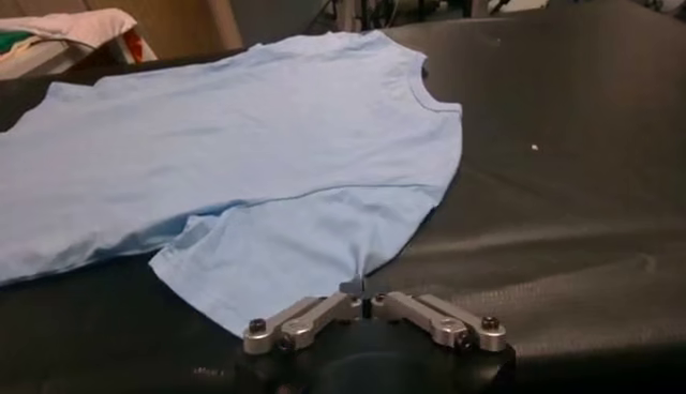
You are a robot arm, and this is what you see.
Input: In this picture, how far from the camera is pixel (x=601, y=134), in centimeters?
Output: It's roughly 32.3 cm from the lens.
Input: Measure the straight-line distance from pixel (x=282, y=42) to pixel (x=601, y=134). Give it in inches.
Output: I'd say 19.7 in.
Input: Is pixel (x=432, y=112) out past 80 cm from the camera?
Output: no
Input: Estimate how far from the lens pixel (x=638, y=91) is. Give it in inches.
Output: 14.5 in.
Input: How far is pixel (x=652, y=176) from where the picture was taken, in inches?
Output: The camera is 10.9 in from pixel (x=652, y=176).
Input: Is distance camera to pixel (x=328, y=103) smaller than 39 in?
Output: yes
